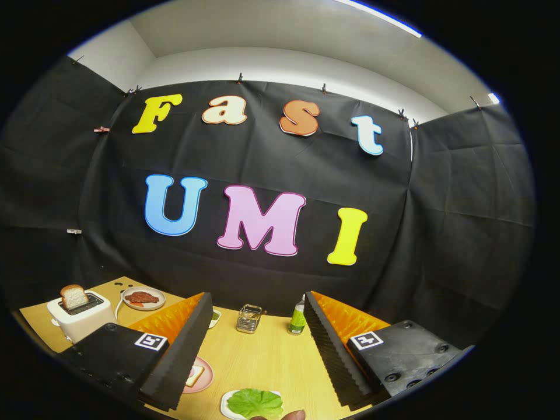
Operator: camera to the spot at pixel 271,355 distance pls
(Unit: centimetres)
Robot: 42.2
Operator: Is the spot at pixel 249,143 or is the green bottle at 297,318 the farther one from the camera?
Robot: spot at pixel 249,143
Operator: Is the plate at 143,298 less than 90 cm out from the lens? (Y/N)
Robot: Y
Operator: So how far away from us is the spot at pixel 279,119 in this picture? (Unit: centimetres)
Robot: 81.8
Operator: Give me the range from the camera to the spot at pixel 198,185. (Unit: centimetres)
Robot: 77.8
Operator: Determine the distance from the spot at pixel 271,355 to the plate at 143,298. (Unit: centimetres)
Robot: 57.2
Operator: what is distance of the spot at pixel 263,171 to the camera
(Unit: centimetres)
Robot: 80.2
